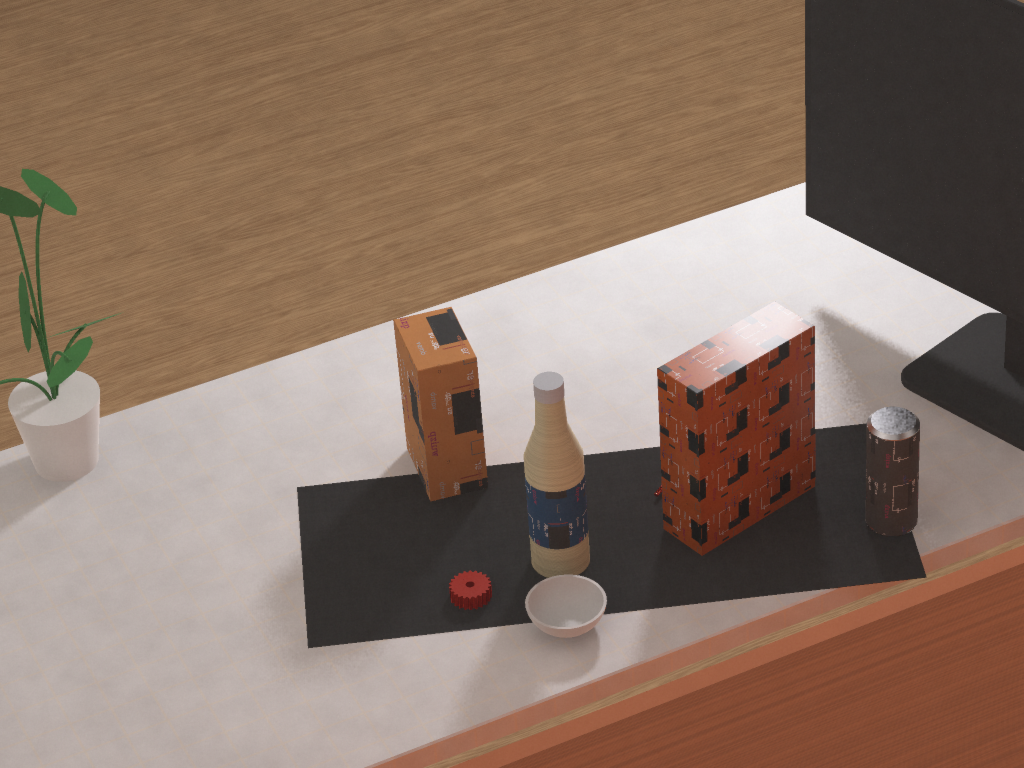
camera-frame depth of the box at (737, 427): 3.00 meters
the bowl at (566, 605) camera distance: 3.00 meters
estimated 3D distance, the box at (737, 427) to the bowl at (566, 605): 0.25 meters
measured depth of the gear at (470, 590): 3.01 meters
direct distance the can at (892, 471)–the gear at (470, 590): 0.44 meters
